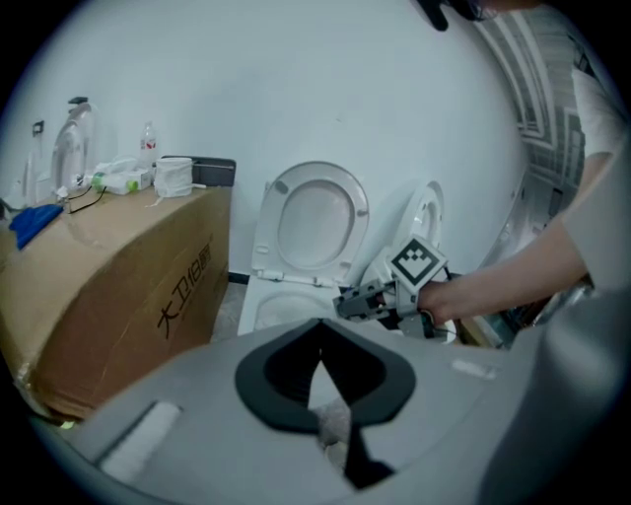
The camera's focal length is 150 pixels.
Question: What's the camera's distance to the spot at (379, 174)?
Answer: I'd estimate 28.6 in.

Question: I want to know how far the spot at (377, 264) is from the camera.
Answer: Roughly 34.8 in from the viewpoint.

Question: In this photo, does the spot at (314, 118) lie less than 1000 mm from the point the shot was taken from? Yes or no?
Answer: yes

